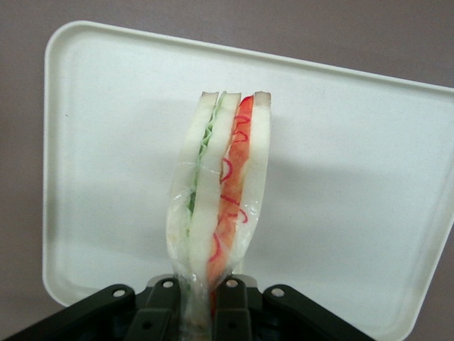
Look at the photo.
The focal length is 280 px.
- Camera-to-sandwich located at (x=221, y=185) range?
- 5.6 in.
- is the tray located at (x=354, y=163) further away than 14 in from cam
- No.
- What's the distance from my viewpoint to the spot at (x=183, y=69)?
- 9.2 in.
- How far away does the spot at (x=413, y=224) sit from the point where this was shot?
- 10.6 in.
